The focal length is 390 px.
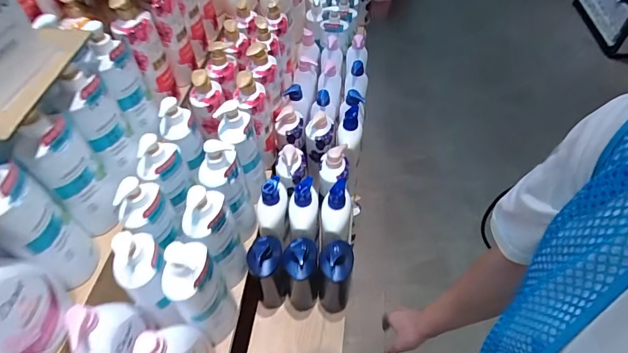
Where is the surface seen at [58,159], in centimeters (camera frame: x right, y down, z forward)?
(-37.4, -2.5, 57.1)

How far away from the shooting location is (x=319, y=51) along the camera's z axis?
1311 mm

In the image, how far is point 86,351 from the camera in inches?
21.82

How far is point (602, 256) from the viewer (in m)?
0.270

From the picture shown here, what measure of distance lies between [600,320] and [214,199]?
0.549 m

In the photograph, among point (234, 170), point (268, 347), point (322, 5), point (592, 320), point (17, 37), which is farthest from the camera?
point (322, 5)

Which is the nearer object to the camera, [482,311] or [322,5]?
[482,311]

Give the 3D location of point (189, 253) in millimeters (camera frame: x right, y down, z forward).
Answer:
(-181, 113, 568)

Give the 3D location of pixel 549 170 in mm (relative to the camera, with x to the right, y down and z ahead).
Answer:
(222, -6, 369)

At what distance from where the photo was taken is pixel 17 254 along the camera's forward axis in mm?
540

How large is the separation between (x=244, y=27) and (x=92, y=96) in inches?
21.25

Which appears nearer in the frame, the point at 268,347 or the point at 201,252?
the point at 201,252

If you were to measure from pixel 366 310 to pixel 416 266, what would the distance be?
283 mm

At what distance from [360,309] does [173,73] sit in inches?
46.83

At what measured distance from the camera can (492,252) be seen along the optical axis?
56.5 cm

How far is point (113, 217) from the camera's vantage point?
0.682m

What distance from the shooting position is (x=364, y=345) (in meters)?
1.557

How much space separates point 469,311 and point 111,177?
2.060ft

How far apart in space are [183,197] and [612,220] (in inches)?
27.35

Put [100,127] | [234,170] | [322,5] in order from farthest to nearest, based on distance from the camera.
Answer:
[322,5], [234,170], [100,127]

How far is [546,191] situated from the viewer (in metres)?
0.374

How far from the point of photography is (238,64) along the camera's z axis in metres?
0.953
